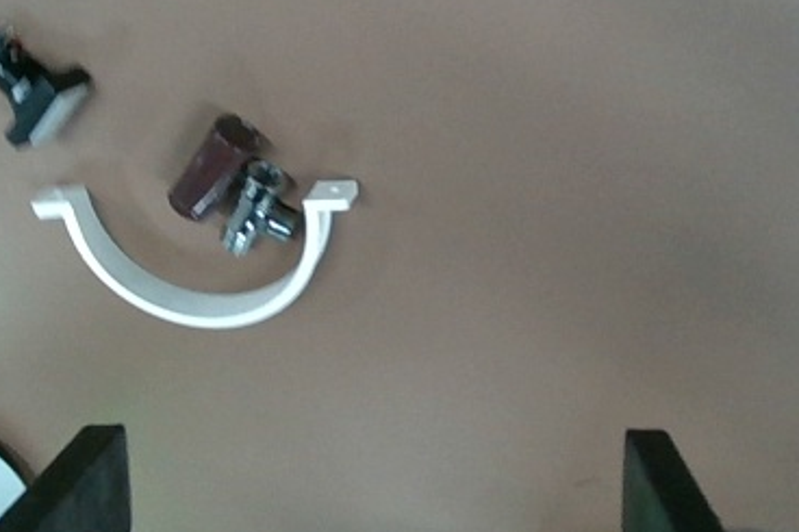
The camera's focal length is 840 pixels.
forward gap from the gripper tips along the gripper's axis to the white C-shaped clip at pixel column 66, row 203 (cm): 34.0
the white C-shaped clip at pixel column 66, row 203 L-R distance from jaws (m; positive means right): -0.207
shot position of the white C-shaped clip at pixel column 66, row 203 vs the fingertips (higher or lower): higher
